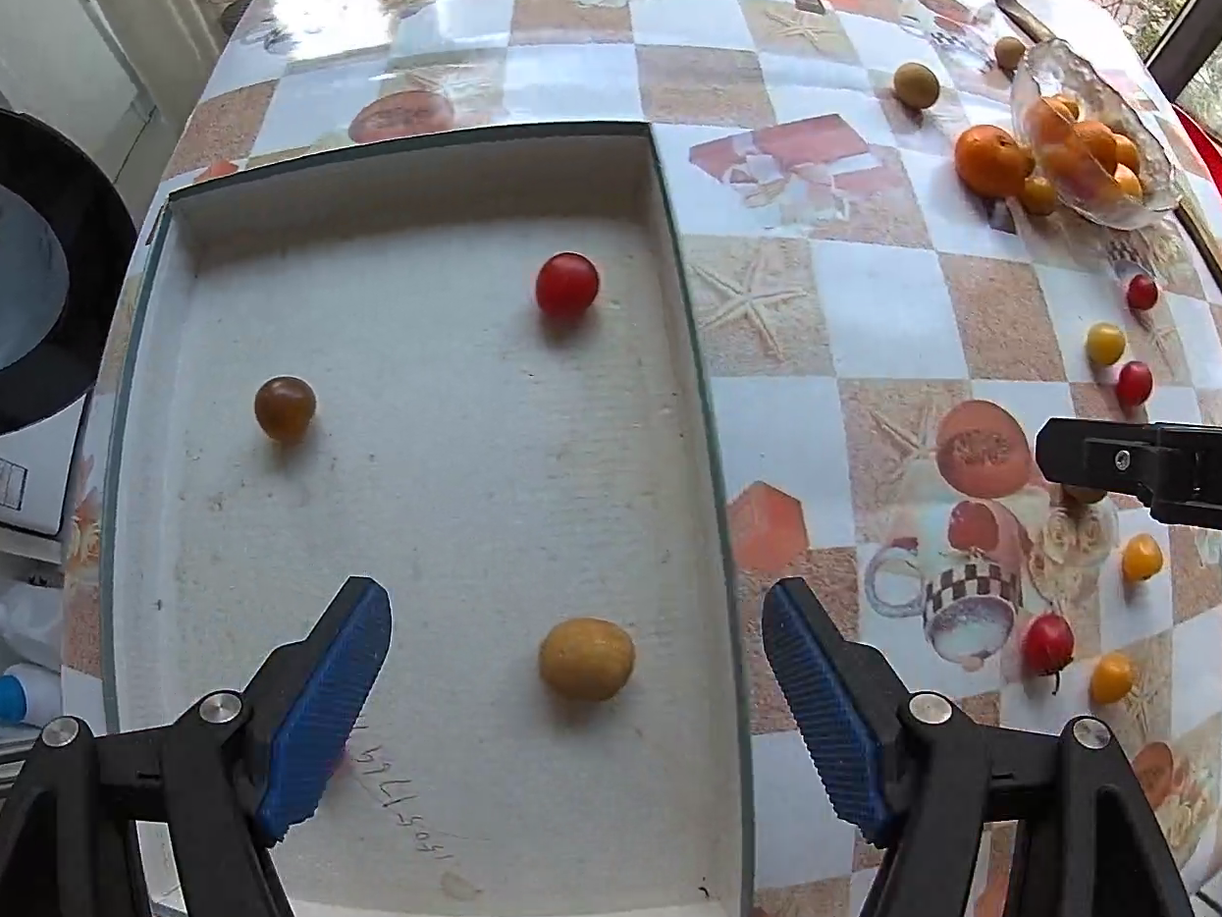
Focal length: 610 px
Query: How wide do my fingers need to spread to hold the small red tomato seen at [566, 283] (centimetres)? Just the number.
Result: 2.2
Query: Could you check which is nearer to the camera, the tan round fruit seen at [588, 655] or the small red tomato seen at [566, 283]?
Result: tan round fruit
